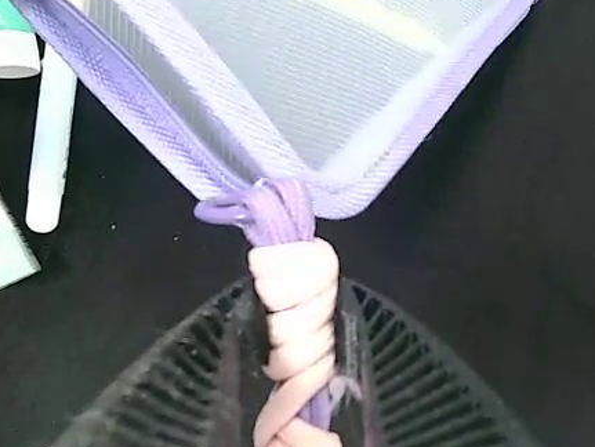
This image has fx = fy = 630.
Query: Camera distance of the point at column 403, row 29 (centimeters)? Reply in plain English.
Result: The point at column 403, row 29 has a depth from the camera of 25.6cm.
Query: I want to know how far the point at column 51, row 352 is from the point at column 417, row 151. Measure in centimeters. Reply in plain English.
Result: The point at column 51, row 352 and the point at column 417, row 151 sit about 17.1cm from each other.
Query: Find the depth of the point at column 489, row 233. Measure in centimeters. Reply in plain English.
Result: From the lens, the point at column 489, row 233 is about 28.4cm away.
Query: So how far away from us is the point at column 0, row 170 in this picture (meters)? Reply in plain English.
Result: From the lens, the point at column 0, row 170 is about 0.247m away.
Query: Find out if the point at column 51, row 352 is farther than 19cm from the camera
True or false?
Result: True
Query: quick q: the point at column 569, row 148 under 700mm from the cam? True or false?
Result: True
